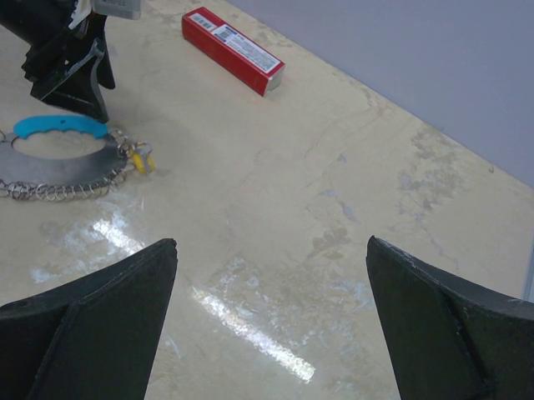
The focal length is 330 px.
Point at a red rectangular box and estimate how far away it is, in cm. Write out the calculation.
Pixel: (249, 62)
Opposite edges: (220, 64), (242, 35)
Size in pixels = sqrt((242 - 220)**2 + (64 - 35)**2) = 36 px
Physical size ~ 6.0 cm
Depth = focal length * physical size / size in pixels = 330 * 6.0 / 36 = 55.0 cm
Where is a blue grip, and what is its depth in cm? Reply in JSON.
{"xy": [82, 124], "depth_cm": 46.1}
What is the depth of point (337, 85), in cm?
59.9
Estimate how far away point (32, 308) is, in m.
0.071
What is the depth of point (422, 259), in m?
0.481
